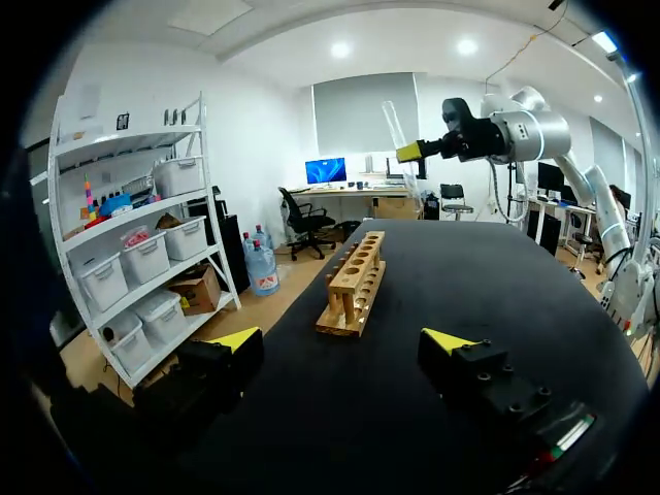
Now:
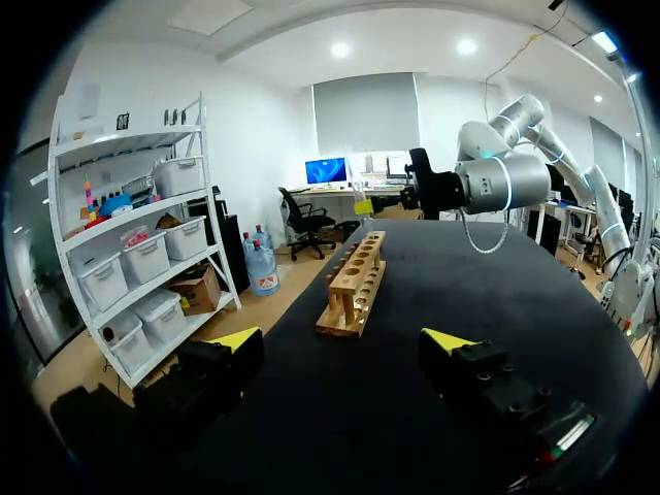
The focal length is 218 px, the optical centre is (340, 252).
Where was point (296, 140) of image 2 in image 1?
[296, 140]
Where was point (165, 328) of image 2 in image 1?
[165, 328]
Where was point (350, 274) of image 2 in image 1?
[349, 274]
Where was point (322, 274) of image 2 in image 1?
[322, 274]
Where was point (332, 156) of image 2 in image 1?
[332, 156]
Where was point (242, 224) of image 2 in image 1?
[242, 224]
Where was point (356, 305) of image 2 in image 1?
[356, 305]
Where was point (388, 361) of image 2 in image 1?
[387, 360]
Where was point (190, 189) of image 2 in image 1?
[190, 189]
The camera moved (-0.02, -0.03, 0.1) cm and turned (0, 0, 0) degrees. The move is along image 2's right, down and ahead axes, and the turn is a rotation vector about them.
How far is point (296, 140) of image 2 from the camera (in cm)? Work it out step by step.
Match in image 1: (296, 140)
Lens distortion: too large to triangulate
Estimated depth ≈ 293.2 cm
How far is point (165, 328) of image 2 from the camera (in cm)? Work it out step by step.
Match in image 1: (165, 328)
Lens distortion: too large to triangulate
Estimated depth ≈ 95.9 cm
